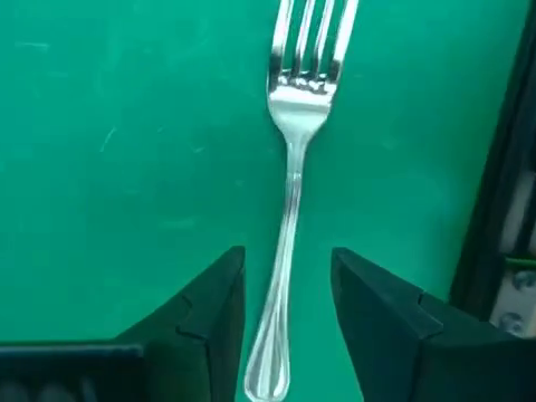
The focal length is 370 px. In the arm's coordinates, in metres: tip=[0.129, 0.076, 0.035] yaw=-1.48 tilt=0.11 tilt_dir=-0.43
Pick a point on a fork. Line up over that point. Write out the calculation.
Fork: pixel (294, 168)
Spot straight below the gripper: (284, 220)
Gap right in the picture ≈ 0.004 m
Gap up in the picture ≈ 0.021 m
Picture right, in the arm's axes = (cos(yaw), sin(yaw)) = (cos(-1.48), sin(-1.48)) = (0.091, -0.996)
Picture up, in the arm's axes = (-sin(yaw), cos(yaw)) = (0.996, 0.091)
Move = gap right * picture right + gap up * picture up = 0.004 * (0.091, -0.996) + 0.021 * (0.996, 0.091) = (0.021, -0.002) m
Goal = tip + move = (0.129, 0.076) + (0.021, -0.002) = (0.150, 0.074) m
Distance to move = sqrt(0.021^2 + (-0.002)^2) = 0.021 m
Already lined up (within 0.02 m)? 0.021 >= 0.02, so no
